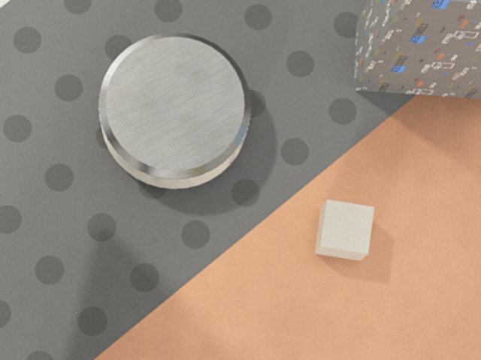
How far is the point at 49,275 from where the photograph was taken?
26.82 inches

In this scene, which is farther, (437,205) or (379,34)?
(437,205)

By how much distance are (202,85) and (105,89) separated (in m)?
0.054

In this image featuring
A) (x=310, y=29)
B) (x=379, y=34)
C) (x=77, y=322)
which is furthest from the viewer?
(x=310, y=29)

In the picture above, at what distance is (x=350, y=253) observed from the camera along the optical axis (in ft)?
2.210

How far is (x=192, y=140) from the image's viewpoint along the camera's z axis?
26.24 inches

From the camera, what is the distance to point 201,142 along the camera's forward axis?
66.7 cm

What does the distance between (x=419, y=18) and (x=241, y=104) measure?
0.126m

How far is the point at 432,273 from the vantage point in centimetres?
69.5

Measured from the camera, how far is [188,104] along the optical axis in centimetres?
67.1

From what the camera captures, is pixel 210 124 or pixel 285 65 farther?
pixel 285 65

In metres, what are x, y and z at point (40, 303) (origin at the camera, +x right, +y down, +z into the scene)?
(-0.112, 0.069, 0.678)

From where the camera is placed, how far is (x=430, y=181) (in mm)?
706

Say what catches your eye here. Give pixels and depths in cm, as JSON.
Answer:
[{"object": "block", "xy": [344, 230], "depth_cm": 67.0}]

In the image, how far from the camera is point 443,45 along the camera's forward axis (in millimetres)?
627

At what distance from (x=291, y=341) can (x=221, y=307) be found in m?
0.044

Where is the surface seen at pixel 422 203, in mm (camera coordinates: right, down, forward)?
(106, 14, 703)

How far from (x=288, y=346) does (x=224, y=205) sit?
89 millimetres
